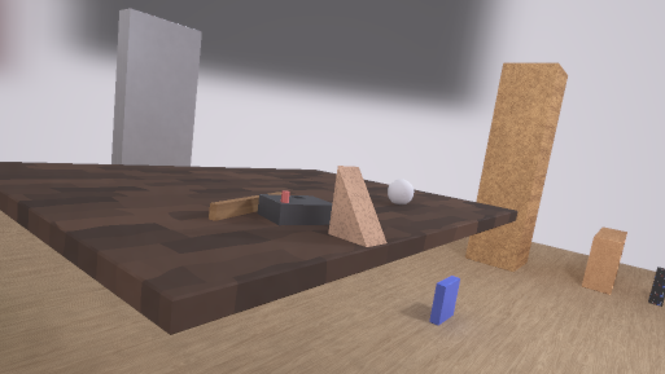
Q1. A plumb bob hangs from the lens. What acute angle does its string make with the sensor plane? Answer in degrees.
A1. approximately 7 deg

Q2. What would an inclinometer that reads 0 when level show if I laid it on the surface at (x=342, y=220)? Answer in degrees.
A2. approximately 90 deg

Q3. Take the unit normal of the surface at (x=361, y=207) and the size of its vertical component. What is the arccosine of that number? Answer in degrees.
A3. approximately 56 deg

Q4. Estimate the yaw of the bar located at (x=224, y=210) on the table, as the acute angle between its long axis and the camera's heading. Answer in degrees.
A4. approximately 20 deg

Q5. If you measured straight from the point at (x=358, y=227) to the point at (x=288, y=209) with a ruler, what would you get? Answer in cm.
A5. approximately 10.7 cm

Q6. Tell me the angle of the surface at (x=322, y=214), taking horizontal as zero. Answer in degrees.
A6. approximately 90 deg

